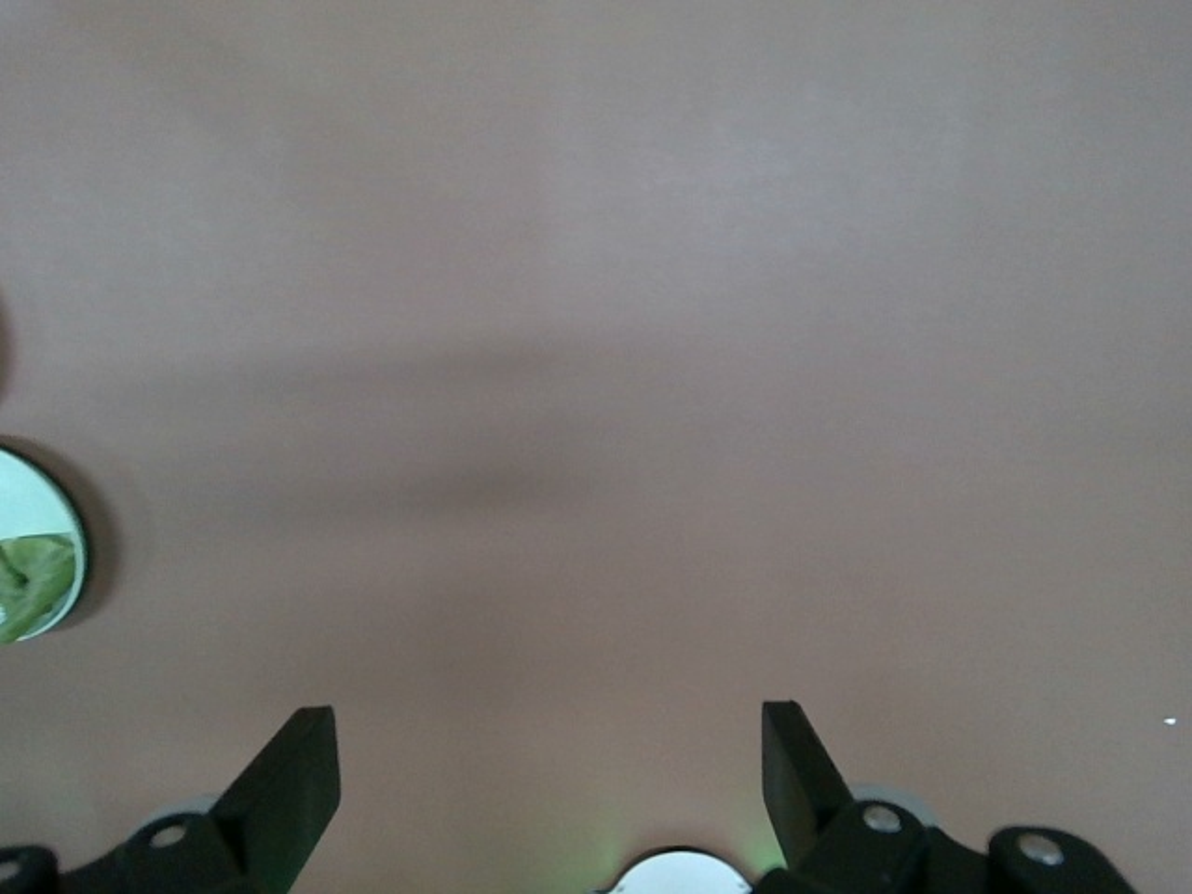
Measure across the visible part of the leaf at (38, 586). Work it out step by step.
True span ≈ 8.2 cm
Edges: (38, 537), (38, 623)
Span in the image = 623 − 537 = 86 px
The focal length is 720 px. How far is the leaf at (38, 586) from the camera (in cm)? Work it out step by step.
Depth = focal length × true span / span in the image = 720 × 8.2 / 86 = 68.7 cm
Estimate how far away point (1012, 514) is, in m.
0.64
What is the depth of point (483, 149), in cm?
58.0
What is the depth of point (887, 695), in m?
0.69
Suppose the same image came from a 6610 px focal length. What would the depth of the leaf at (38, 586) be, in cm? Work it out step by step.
Depth = focal length × true span / span in the image = 6610 × 8.2 / 86 = 630.3 cm
